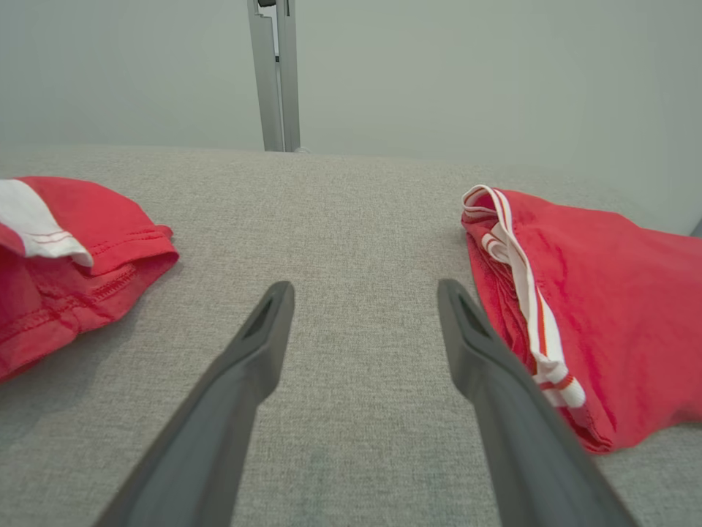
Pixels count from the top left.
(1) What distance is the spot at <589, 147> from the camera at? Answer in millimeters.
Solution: 726
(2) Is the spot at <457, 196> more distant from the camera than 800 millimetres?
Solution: no
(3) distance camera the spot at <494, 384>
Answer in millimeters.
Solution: 73
